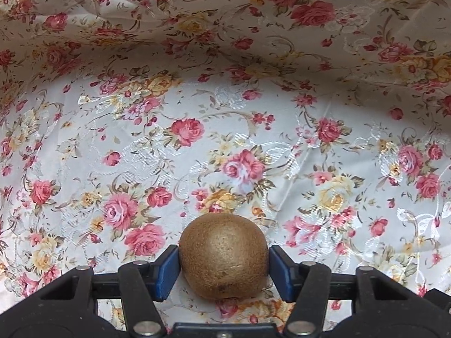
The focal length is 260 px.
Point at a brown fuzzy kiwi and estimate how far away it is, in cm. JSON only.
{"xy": [224, 256], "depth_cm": 12.3}
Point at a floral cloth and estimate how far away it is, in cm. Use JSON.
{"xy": [188, 130], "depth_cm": 19.6}
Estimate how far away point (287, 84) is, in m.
0.205
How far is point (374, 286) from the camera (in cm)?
8.3
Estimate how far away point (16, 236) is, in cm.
17.8
